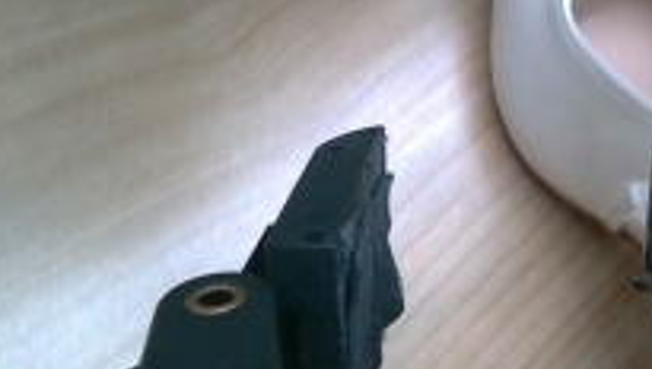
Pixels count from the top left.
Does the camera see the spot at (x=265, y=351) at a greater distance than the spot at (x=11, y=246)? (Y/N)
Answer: N
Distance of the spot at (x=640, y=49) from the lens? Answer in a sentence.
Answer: The z-distance from the camera to the spot at (x=640, y=49) is 19.6 cm.
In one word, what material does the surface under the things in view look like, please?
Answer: wood
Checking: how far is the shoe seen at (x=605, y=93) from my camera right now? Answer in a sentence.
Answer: The distance between the lens and the shoe seen at (x=605, y=93) is 16.3 cm.
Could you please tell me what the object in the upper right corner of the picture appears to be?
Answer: a white shoe
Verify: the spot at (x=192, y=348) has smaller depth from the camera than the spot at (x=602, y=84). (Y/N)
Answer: Y
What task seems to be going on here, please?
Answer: handling a shoe
